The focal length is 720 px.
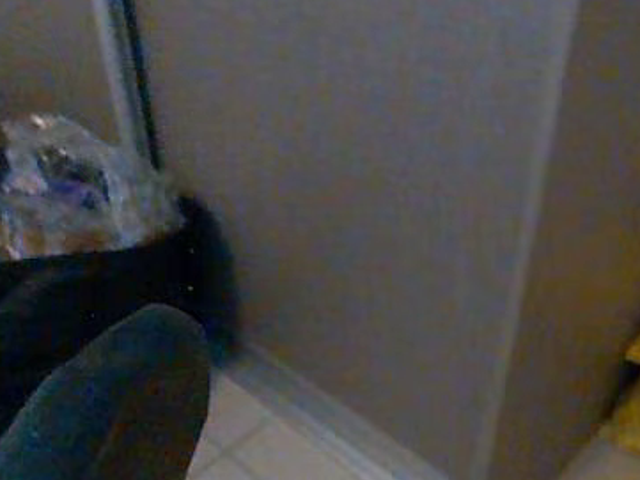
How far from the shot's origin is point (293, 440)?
1.018 m

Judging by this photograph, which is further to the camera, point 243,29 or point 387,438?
point 387,438

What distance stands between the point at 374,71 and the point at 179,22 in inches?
12.34

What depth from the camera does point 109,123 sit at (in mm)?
1046

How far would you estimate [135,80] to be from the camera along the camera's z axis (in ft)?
3.232

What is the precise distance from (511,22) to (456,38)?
5.7cm

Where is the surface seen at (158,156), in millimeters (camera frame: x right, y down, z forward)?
(-225, -116, 1053)

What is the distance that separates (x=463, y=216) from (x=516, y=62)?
0.161 meters

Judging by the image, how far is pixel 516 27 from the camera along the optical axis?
0.522m

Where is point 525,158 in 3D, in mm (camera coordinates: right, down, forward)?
(162, -64, 556)

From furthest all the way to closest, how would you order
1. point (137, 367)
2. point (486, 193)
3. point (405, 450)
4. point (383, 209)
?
point (405, 450)
point (383, 209)
point (486, 193)
point (137, 367)

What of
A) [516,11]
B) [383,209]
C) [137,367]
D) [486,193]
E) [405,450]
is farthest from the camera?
[405,450]

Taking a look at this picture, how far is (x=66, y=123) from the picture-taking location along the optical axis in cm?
97.0

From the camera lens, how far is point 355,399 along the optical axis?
95.2cm

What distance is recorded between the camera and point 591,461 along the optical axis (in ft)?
3.103

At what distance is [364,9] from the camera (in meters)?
0.636

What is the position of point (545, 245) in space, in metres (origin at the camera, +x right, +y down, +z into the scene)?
(0.192, 0.005, 0.598)

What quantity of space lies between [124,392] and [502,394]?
2.095 feet

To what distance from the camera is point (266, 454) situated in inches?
39.44

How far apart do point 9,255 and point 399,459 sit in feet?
1.781

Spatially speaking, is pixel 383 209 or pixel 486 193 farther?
pixel 383 209

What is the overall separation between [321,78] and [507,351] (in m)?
0.318

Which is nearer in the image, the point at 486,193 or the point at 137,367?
the point at 137,367
